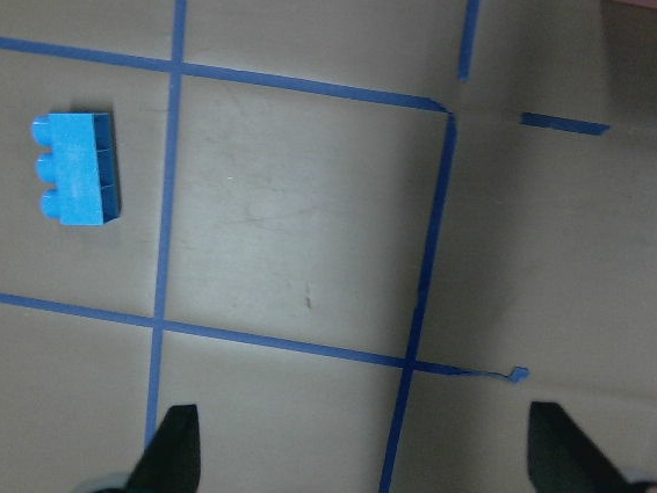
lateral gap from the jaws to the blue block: Left: 22.2 cm
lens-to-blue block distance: 45.8 cm
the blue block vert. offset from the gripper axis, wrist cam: Up: 7.0 cm
